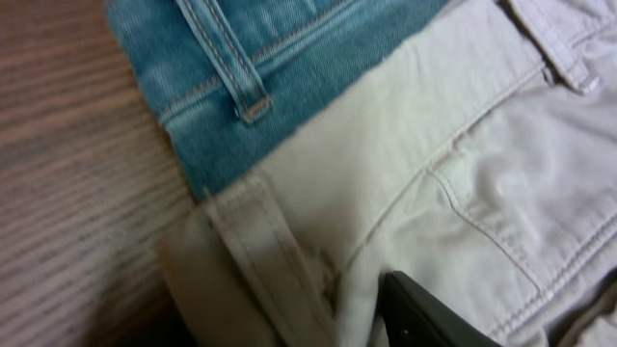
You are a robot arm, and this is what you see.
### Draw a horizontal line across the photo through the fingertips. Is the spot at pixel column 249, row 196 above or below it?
above

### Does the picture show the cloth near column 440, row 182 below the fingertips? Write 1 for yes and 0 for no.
0

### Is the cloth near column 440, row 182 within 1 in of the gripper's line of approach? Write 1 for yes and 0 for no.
0

